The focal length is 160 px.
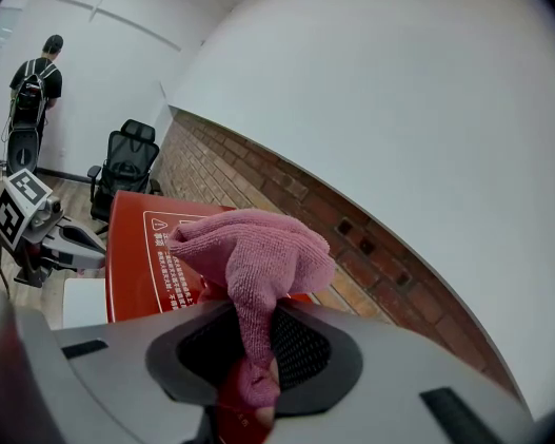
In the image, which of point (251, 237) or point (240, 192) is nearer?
point (251, 237)

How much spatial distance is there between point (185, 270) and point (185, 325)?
0.08 m

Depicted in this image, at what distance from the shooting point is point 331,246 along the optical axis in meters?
0.44

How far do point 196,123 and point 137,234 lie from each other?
129.3 centimetres

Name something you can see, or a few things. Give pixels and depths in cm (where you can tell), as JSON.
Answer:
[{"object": "cloth", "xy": [253, 258], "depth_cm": 8.0}, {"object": "person", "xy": [33, 90]}]

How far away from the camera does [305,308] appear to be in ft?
0.26

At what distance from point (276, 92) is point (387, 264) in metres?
0.60

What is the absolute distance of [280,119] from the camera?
409 mm

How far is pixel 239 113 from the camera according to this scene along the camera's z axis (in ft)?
1.71

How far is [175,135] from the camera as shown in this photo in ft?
4.17

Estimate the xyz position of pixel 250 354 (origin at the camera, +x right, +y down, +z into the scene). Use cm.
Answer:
(-1.6, 8.5, 8.4)

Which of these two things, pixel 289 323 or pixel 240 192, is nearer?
pixel 289 323

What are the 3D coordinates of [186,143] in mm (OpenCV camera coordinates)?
(-711, -619, 1058)

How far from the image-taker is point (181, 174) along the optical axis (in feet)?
3.35

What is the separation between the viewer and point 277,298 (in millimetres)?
89

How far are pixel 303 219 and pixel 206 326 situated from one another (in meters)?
0.45

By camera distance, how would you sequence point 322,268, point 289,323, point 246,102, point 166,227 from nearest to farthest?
1. point 289,323
2. point 322,268
3. point 166,227
4. point 246,102

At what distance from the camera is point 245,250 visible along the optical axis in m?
0.08
